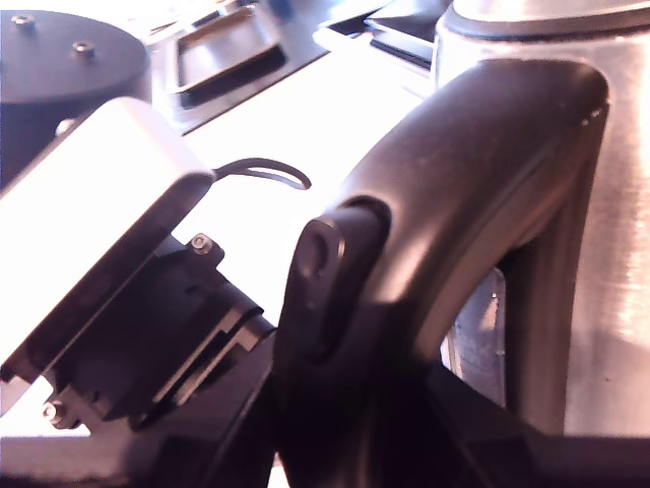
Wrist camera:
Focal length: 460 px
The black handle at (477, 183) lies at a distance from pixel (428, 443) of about 5 cm.
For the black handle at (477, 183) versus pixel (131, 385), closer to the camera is the black handle at (477, 183).
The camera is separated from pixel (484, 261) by 8 cm.
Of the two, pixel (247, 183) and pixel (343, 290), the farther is pixel (247, 183).
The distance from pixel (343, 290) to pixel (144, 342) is 10 cm.
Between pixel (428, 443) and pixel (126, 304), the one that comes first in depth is pixel (428, 443).
